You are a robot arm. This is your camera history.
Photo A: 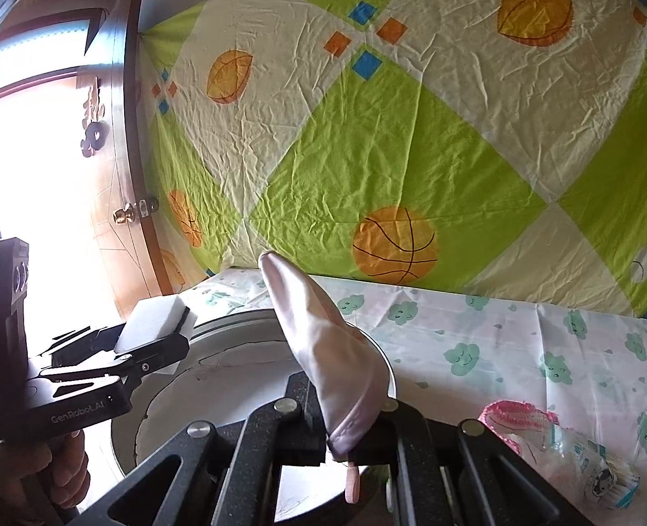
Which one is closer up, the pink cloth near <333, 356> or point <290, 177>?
pink cloth near <333, 356>
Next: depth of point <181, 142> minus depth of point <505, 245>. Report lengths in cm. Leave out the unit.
23.7
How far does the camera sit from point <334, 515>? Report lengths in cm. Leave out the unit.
12.2
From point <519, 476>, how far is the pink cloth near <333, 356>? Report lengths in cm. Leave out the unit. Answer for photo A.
6.6
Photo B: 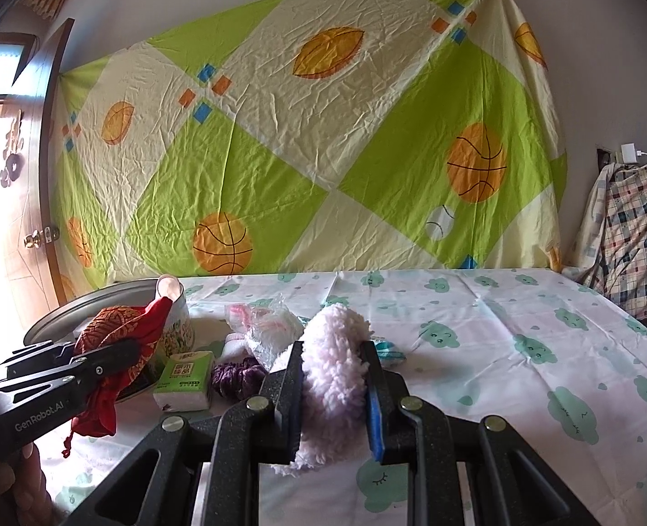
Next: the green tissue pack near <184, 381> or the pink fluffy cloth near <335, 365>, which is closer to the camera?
pink fluffy cloth
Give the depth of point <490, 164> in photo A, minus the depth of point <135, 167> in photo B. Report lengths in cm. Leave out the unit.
-23.6
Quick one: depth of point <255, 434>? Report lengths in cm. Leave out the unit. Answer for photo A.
6.5
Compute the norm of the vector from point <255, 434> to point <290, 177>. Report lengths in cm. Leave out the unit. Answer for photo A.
46.7
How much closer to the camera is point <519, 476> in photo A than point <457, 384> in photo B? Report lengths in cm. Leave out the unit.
16.8
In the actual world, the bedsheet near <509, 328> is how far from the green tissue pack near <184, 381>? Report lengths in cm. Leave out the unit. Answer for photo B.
35.9
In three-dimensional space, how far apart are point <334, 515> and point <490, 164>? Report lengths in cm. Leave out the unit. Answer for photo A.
41.5
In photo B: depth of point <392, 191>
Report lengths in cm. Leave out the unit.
52.3
